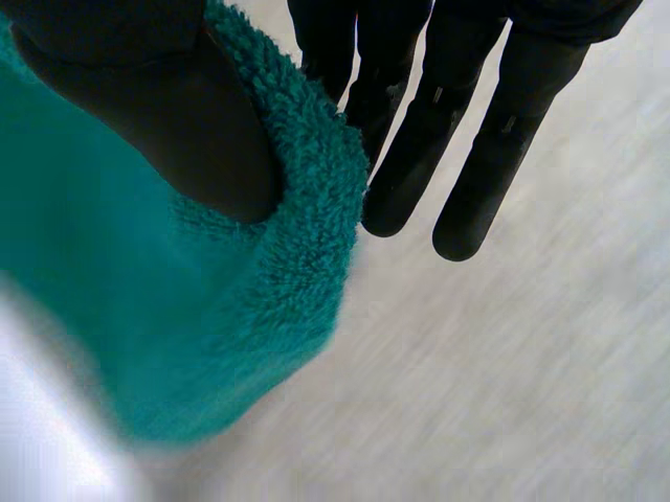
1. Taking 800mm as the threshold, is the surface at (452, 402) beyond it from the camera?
No.
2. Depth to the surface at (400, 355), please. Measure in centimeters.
Roughly 53.2cm.
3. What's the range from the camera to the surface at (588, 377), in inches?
It's roughly 20.1in from the lens.
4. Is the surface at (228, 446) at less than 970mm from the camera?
Yes.
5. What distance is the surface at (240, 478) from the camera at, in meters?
Looks like 0.504m.
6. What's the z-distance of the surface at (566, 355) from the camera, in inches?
That's 20.4in.
